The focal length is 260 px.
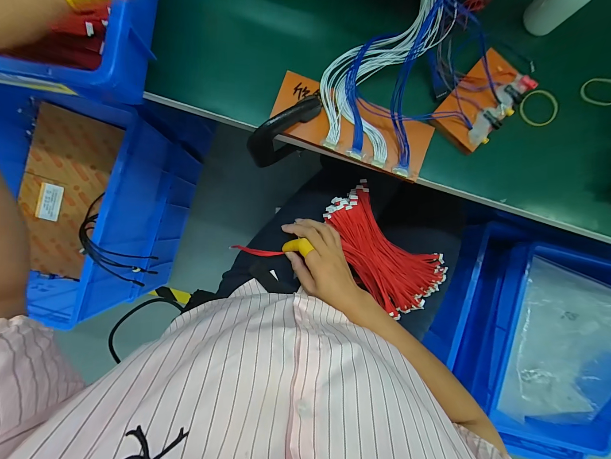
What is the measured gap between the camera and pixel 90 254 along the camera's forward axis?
1.927ft

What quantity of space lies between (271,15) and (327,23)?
0.102 meters

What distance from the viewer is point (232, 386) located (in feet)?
0.650

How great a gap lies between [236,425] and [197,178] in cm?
95.9

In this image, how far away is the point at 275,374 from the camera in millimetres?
222

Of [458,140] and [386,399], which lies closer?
[386,399]

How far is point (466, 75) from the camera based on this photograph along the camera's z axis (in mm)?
331

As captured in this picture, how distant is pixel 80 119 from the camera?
715mm

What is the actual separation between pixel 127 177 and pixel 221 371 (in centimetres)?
62.2

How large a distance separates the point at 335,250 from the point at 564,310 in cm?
59.1

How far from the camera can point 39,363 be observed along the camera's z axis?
0.205m

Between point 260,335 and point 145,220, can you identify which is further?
point 145,220

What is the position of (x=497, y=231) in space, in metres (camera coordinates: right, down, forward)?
(0.458, 0.005, 0.621)

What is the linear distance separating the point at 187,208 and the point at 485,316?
1031 mm

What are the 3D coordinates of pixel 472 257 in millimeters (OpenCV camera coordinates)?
(403, 67, 628)

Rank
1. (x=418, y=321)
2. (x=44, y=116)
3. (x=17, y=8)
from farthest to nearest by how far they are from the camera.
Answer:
(x=44, y=116)
(x=418, y=321)
(x=17, y=8)

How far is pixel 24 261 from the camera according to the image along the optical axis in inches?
9.99

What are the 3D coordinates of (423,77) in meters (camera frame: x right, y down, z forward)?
(0.154, -0.198, 0.339)

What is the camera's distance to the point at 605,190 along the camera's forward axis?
35.2cm

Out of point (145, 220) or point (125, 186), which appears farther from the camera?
point (145, 220)

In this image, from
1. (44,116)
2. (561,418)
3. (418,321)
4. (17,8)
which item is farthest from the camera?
(44,116)

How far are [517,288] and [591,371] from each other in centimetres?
25.3

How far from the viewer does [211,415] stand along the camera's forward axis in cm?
17.9
